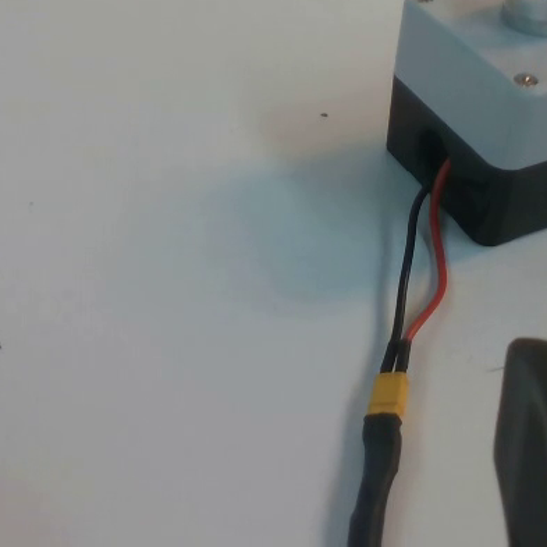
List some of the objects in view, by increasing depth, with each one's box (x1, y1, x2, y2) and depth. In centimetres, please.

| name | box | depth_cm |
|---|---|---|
| black cable | [347, 413, 402, 547] | 24.3 |
| black cable | [380, 185, 430, 373] | 26.8 |

